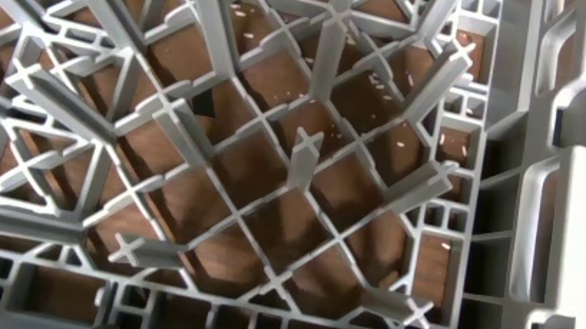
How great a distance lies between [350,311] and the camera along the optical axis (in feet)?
0.787

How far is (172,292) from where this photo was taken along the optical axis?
239 millimetres

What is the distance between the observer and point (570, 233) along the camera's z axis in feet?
0.541

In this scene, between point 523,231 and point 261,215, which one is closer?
point 523,231

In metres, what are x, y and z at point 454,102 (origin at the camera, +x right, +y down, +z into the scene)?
(0.097, -0.037, 0.272)

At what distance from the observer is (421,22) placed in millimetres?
264

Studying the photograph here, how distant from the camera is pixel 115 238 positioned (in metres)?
0.254

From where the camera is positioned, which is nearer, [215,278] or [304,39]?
[215,278]

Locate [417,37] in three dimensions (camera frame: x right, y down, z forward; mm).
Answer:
(75, -76, 275)

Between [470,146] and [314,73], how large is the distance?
0.102 meters

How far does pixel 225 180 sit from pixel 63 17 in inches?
5.09

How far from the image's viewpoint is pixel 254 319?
23.7cm

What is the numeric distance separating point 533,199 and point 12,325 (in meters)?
0.245

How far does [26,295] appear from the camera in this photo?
24.6 centimetres

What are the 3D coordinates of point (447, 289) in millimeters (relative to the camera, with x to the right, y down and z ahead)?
(86, 69, 249)

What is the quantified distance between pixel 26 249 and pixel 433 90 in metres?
0.217

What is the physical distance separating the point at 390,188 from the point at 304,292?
73mm

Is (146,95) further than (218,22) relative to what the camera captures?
Yes

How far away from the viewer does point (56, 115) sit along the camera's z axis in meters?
0.212

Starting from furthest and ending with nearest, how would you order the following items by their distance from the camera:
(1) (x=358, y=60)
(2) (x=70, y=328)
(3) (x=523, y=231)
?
(1) (x=358, y=60) > (2) (x=70, y=328) > (3) (x=523, y=231)

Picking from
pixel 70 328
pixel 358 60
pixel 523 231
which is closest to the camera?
pixel 523 231

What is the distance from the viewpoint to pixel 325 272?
252mm

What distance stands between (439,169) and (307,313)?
113mm
